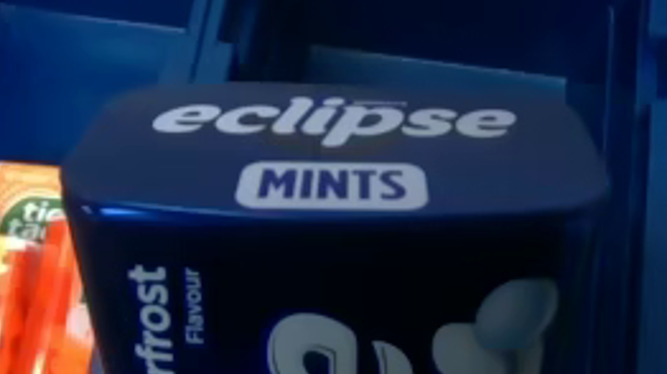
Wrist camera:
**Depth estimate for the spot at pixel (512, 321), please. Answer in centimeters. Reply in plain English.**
The spot at pixel (512, 321) appears at a camera distance of 5.6 cm.

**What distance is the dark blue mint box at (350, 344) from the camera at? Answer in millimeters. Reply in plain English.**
The dark blue mint box at (350, 344) has a depth from the camera of 57 mm.

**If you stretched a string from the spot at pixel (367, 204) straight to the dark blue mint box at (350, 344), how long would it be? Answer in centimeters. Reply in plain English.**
The spot at pixel (367, 204) and the dark blue mint box at (350, 344) are 1.0 cm apart.

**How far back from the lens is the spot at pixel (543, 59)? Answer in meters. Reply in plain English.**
The camera is separated from the spot at pixel (543, 59) by 0.235 m.

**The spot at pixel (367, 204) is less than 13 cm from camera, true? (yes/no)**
Yes

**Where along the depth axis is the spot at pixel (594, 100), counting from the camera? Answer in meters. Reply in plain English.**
The distance between the lens and the spot at pixel (594, 100) is 0.230 m.

